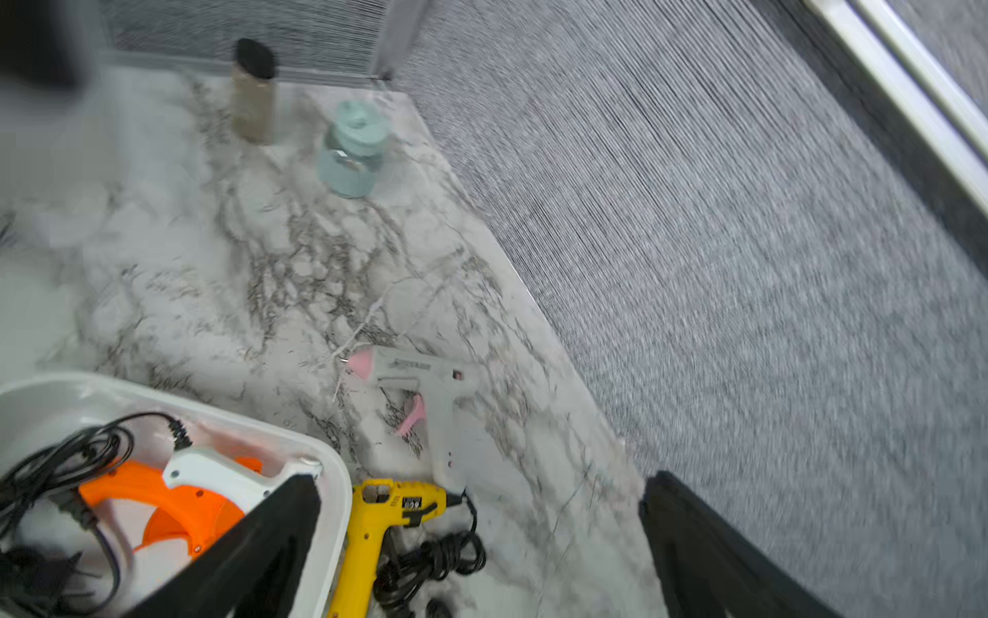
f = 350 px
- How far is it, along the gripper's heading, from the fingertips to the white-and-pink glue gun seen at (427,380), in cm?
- 26 cm
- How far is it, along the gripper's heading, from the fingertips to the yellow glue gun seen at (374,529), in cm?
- 14 cm
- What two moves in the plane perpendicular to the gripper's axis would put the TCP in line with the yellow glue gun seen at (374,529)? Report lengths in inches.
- 4 in left, then 9 in down
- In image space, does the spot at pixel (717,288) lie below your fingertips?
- no
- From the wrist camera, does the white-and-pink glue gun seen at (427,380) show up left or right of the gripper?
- left
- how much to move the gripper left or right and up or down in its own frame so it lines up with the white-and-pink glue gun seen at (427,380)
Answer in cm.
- 7 cm left, then 17 cm down
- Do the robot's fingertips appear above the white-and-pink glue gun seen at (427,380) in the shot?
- no
